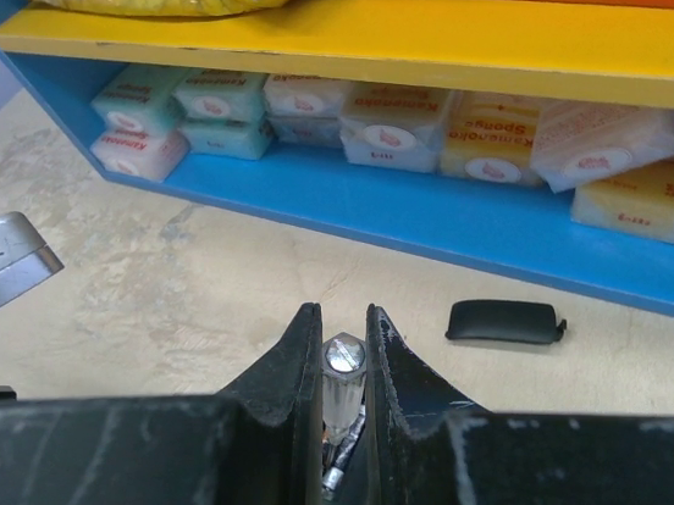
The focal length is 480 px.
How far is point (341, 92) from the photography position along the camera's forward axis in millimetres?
322

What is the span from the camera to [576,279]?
26.2cm

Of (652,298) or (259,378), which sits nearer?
(259,378)

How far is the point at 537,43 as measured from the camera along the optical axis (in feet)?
0.600

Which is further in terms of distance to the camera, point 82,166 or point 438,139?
point 82,166

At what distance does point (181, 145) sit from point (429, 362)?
0.894ft

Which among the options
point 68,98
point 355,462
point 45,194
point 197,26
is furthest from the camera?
point 45,194

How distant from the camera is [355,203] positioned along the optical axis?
0.336 meters

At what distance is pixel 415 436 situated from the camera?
1.59 inches

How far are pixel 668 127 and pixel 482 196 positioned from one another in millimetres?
114

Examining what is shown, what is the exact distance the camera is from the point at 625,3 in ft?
0.597

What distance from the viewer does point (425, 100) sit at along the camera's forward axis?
29.5 cm

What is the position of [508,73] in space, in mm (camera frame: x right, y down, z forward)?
(65, -68, 180)

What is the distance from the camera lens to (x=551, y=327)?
249mm

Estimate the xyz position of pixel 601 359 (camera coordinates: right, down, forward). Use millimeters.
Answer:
(138, 56, 244)

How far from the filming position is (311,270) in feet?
1.065

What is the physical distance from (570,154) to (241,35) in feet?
0.588

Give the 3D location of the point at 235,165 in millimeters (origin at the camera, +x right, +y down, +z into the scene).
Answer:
(-82, -70, 391)

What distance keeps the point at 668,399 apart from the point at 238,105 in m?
0.322

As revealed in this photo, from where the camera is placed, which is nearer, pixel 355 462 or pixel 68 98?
pixel 355 462

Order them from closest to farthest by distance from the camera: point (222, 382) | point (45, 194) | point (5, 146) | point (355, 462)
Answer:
1. point (355, 462)
2. point (222, 382)
3. point (45, 194)
4. point (5, 146)

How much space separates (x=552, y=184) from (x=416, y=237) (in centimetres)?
8.5

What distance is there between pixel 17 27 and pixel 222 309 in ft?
0.758
